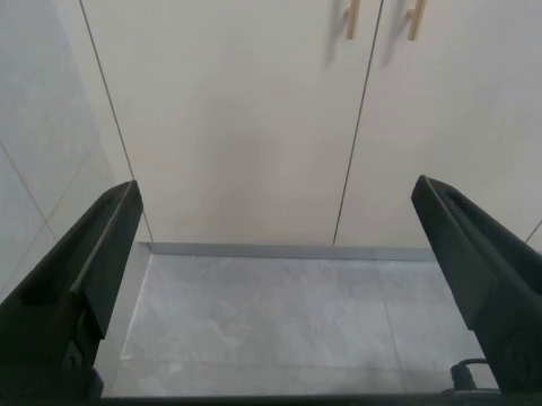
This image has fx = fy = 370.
As far as I can tell, pixel column 66, row 91 is 18.9 inches from the camera.
The direct distance between pixel column 160, row 182 and pixel column 51, row 226 works out to 8.9 inches.
The estimated depth of pixel column 388, row 287 from the camera is 32.8 inches.
Pixel column 533, row 65 lies at roughly 21.3 inches from the camera.
